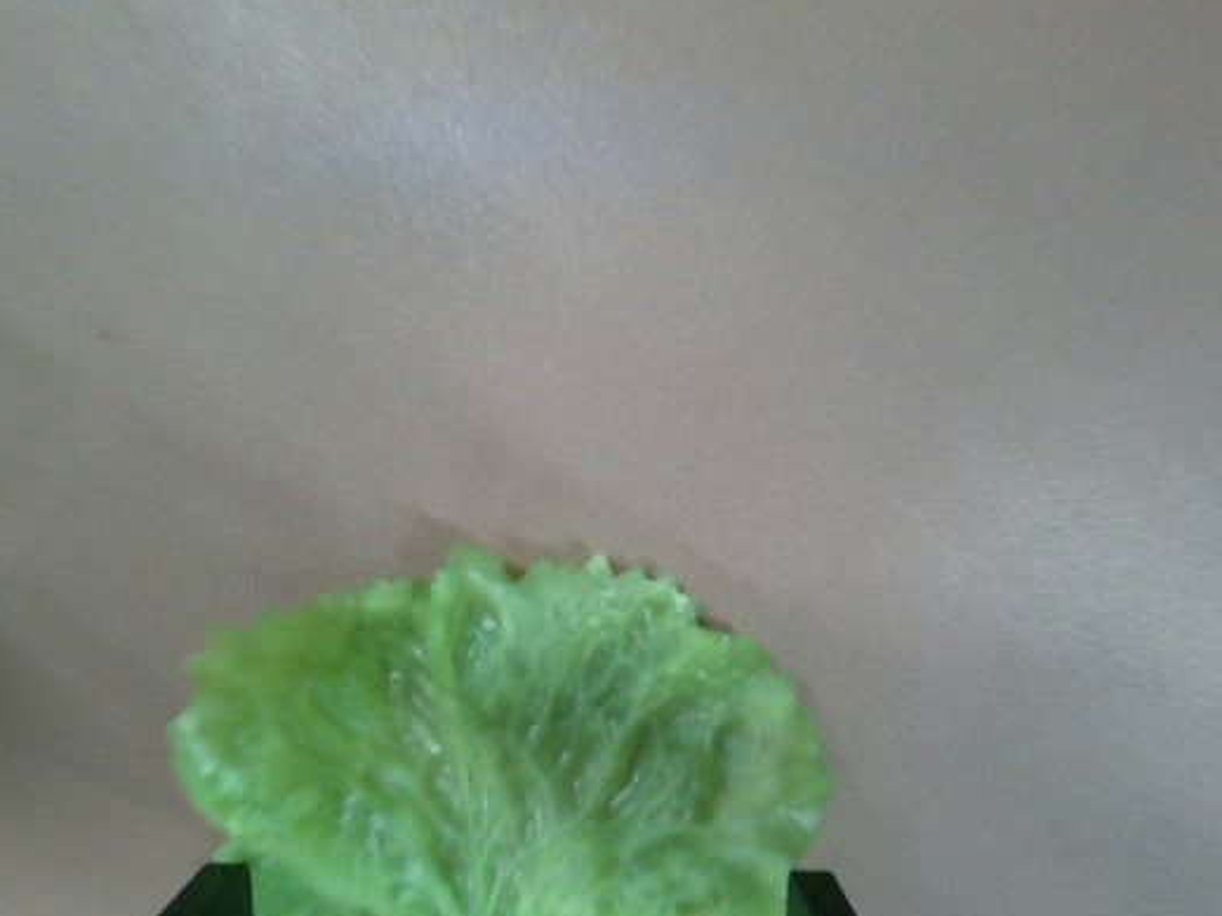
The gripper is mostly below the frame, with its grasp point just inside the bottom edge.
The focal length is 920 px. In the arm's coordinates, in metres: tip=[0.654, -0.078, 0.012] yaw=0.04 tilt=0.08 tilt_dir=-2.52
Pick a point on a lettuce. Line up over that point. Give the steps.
Lettuce: at (516, 801)
Spot straight below the gripper: (528, 890)
Gap right in the image ≈ -0.001 m
Gap up in the image ≈ 0.018 m
Image right, in the arm's axes = (cos(yaw), sin(yaw)) = (cos(0.04), sin(0.04)) = (0.999, 0.040)
Image up, in the arm's axes = (-sin(yaw), cos(yaw)) = (-0.040, 0.999)
Move = gap right × image right + gap up × image up = -0.001 × (0.999, 0.040) + 0.018 × (-0.040, 0.999) = (-0.002, 0.018) m
Goal = tip + move = (0.654, -0.078) + (-0.002, 0.018) = (0.652, -0.060) m
Distance to move = √((-0.002)² + 0.018²) = 0.018 m
Lined up before moving (within 0.02 m)? 0.018 < 0.02, so yes
